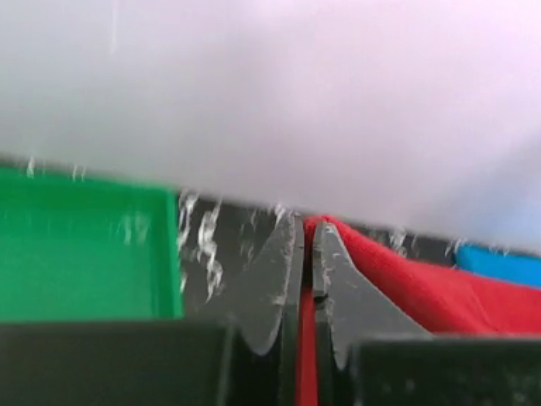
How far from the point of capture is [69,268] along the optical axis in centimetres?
74.3

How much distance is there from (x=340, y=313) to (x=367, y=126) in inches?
29.85

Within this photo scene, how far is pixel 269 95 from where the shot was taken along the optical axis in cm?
76.7

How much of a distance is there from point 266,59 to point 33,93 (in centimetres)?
31.5

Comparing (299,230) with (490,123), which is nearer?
(299,230)

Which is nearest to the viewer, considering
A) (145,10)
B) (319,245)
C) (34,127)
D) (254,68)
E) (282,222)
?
(319,245)

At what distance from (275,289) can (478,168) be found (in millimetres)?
880

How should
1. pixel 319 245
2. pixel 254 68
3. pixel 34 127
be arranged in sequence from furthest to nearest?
pixel 34 127, pixel 254 68, pixel 319 245

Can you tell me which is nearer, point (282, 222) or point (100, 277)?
point (100, 277)

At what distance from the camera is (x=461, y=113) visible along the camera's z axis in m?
0.807

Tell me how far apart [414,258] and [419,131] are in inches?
9.89

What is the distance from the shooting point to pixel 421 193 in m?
0.938

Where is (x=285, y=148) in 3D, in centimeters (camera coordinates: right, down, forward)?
(2.4, -8.4, 84.5)

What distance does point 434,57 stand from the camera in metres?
0.730

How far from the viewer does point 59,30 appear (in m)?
0.679

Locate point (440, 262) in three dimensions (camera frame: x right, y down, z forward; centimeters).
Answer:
(30.8, 10.9, 98.5)

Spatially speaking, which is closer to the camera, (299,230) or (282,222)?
(299,230)

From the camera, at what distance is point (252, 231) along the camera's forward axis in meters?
0.893

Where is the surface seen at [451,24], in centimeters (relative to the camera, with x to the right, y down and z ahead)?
(23.9, -23.5, 69.3)

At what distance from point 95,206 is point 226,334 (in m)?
0.794

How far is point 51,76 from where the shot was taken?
2.390 feet

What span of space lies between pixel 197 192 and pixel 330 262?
0.808 metres

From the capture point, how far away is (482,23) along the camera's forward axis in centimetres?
69.3
